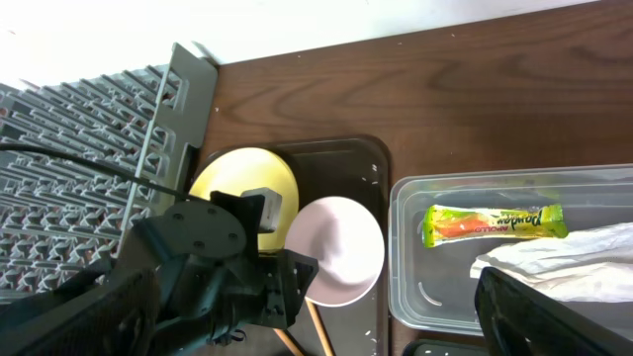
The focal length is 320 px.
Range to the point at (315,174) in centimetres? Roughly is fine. about 45 cm
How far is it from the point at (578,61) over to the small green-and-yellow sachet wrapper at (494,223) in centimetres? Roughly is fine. about 23 cm
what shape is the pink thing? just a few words round, like a disc
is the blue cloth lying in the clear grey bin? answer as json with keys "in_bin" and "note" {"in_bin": true, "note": "there is a cloth in the bin, but it's white, not blue"}
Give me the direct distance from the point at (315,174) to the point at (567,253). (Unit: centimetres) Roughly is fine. about 30 cm
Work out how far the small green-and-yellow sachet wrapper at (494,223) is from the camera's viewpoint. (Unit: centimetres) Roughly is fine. about 34 cm
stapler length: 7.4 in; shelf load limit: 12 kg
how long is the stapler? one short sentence the stapler is 7.4 in long.
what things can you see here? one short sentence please there's a metal rack, a yellow disc and a pink disc on a black tray, a couple of thin sticks, and a grey bin with a shiny packet and a white cloth, all on a wooden table.
